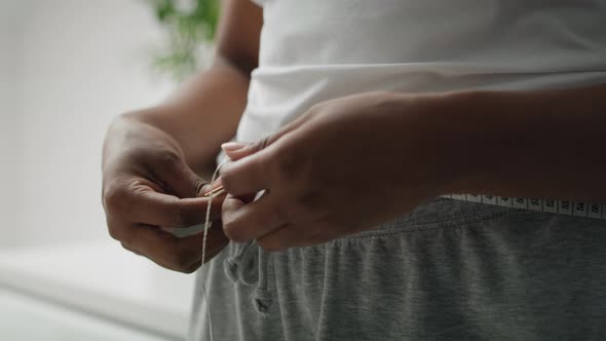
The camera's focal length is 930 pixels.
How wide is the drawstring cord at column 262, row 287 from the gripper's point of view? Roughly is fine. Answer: 6 mm
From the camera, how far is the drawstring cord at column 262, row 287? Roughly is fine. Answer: 593 mm
